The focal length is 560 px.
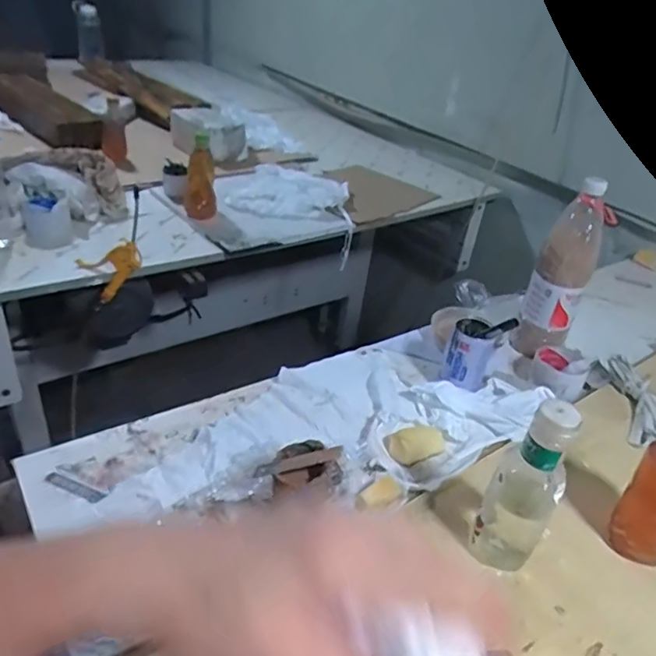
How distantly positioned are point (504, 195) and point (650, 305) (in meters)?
0.593

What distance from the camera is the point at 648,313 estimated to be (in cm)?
114.9

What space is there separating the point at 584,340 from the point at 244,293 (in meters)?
1.036

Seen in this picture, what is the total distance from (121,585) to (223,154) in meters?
1.463

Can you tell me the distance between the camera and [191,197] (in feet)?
3.814

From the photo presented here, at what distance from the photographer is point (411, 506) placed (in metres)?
0.640

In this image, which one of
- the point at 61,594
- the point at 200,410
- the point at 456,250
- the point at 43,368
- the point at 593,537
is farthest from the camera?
the point at 456,250

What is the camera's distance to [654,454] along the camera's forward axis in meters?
0.593

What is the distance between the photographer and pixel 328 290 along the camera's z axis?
1.970 metres

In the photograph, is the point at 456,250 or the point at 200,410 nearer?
the point at 200,410

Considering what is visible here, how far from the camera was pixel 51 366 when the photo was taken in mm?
1460

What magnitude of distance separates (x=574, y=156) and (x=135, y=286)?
1.087m

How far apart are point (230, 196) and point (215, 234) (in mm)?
170

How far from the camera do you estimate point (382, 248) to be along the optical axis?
1.843 metres

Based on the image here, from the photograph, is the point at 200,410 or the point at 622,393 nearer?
the point at 200,410

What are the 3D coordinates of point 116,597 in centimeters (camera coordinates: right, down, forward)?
(-8.1, 10.3, 21.4)

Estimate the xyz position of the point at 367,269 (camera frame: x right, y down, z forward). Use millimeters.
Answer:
(137, -202, 1956)

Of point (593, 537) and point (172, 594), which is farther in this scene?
point (593, 537)

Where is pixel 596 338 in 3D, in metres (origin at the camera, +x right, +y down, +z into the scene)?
(0.515, 0.020, 1.076)

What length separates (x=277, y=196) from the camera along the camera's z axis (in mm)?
1305

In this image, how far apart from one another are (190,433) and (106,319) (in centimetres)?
50.8

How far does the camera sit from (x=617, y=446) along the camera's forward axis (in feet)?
2.558

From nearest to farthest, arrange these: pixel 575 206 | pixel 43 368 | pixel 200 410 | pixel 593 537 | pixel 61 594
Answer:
pixel 61 594, pixel 593 537, pixel 200 410, pixel 575 206, pixel 43 368
